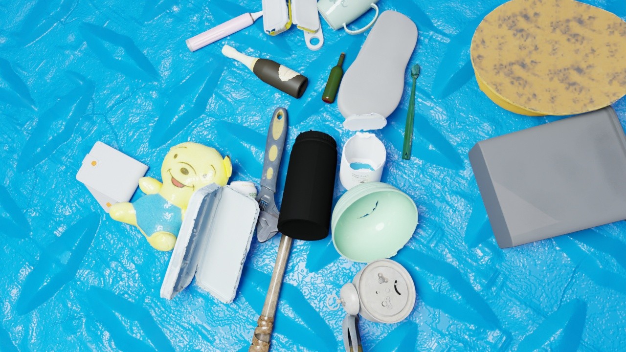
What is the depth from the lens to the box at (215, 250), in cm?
76.5
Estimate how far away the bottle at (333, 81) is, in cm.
87.3
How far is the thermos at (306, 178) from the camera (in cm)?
78.7
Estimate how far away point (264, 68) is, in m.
0.86
